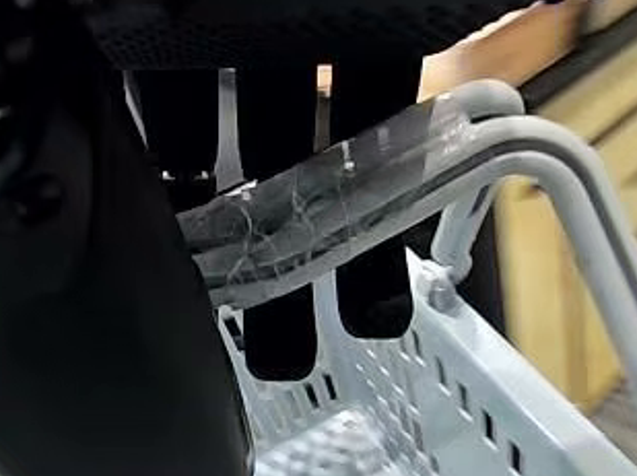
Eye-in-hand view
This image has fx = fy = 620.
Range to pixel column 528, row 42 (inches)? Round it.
About 27in.
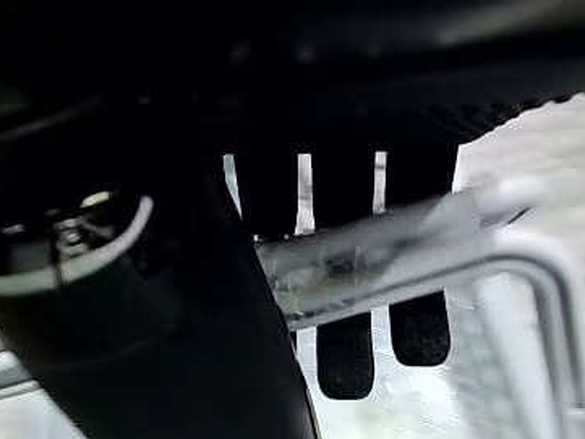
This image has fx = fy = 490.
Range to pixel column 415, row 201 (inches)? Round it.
About 4in.
